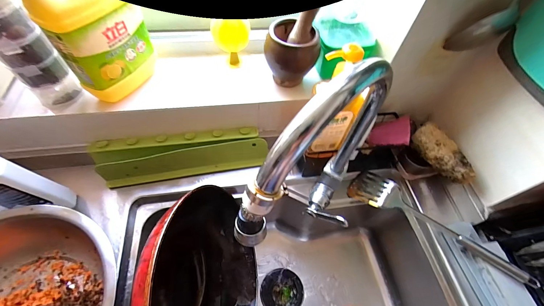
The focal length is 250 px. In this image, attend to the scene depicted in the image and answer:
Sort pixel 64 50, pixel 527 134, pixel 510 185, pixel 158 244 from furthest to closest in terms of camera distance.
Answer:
pixel 510 185, pixel 527 134, pixel 64 50, pixel 158 244

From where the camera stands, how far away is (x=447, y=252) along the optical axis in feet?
1.649

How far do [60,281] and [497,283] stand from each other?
748 mm

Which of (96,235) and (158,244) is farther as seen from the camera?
(96,235)

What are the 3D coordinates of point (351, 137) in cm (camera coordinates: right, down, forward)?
(12.5, -2.4, 38.8)

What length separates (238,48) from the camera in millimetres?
501

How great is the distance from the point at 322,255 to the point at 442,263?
0.942ft

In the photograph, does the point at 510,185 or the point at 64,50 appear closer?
the point at 64,50

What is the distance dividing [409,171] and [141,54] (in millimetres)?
622

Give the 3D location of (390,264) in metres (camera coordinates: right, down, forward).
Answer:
(0.303, 0.286, 0.633)

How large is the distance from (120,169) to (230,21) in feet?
1.221

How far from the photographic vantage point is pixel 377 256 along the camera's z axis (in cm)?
66.0

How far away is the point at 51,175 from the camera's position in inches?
25.81

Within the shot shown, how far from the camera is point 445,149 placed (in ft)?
1.693

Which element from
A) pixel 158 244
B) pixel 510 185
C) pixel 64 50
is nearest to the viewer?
pixel 158 244

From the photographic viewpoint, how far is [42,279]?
1.361 feet

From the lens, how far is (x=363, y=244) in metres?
0.681

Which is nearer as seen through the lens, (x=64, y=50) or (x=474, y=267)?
(x=64, y=50)

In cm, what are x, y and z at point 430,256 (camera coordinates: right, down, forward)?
(32.6, 21.4, 51.0)

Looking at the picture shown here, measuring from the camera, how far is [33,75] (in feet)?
1.318

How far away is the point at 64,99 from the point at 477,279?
836 millimetres

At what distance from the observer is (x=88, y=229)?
38.9cm

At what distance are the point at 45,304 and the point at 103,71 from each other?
14.92 inches
